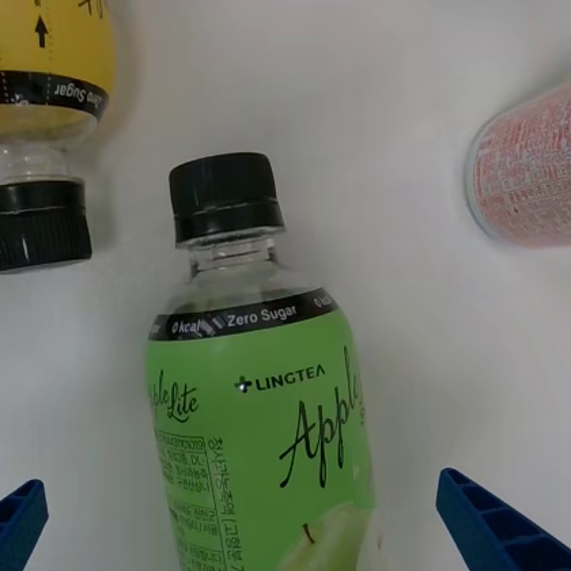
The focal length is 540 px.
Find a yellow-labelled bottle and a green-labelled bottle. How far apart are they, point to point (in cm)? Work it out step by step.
Yellow-labelled bottle: pixel (21, 22), depth ≈ 11.8 cm
Green-labelled bottle: pixel (272, 498), depth ≈ 13.4 cm
Difference in the image plane ≈ 12.5 cm
Depth difference = 13.4 - 11.8 = 1.6 cm
Distance = √(difference in the image plane² + depth difference²) = √(12.5² + 1.6²) = 12.6 cm
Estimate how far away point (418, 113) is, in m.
0.195
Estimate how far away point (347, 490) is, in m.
0.140
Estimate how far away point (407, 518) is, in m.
0.210
